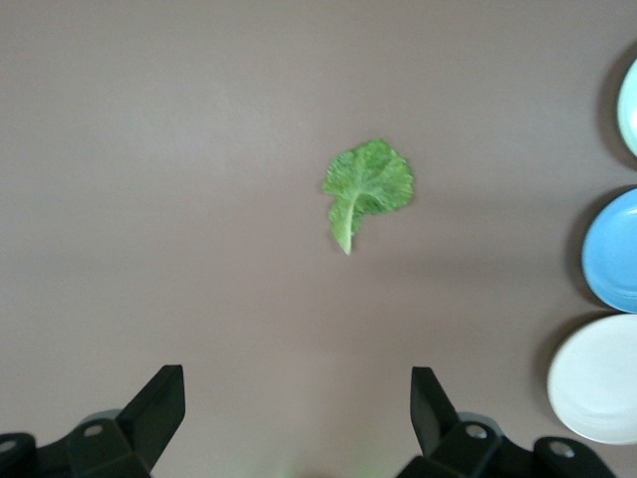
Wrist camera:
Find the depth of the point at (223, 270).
Roughly 63 cm

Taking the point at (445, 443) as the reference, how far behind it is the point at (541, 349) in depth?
Roughly 53 cm

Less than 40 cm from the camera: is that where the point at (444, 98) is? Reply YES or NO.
NO

